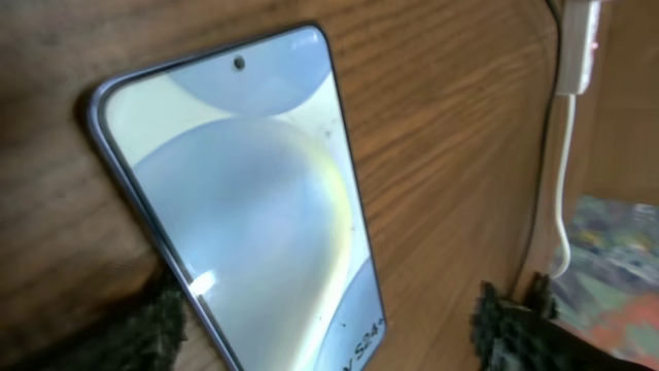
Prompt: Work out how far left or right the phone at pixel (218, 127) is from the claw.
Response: left by 0.030 metres

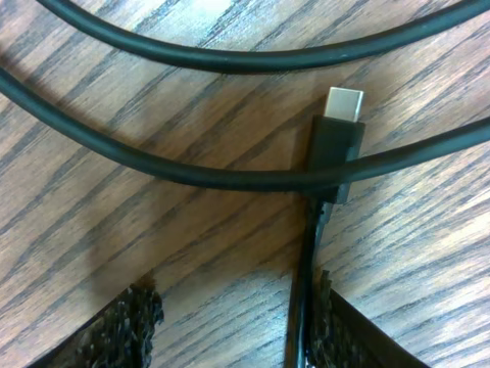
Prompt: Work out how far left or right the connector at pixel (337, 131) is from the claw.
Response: right by 0.025 metres

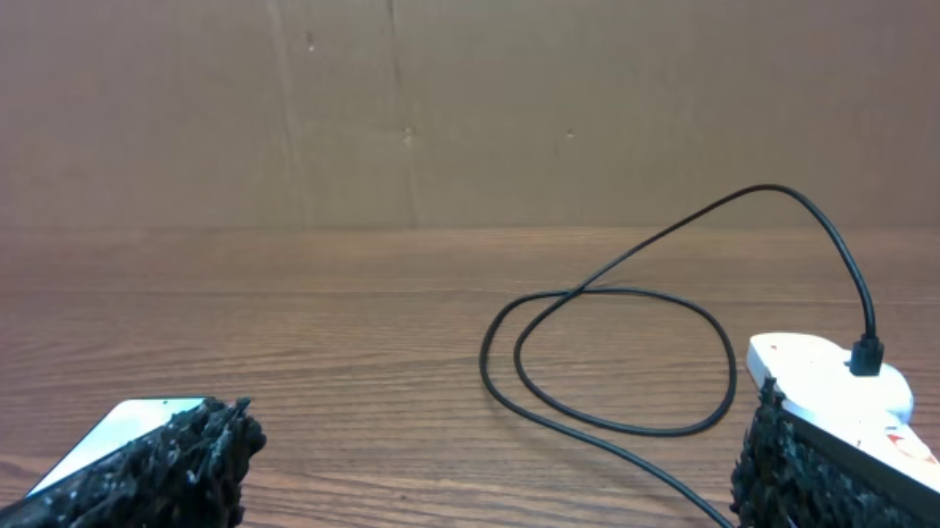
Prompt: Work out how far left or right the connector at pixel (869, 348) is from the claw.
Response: right by 0.201 metres

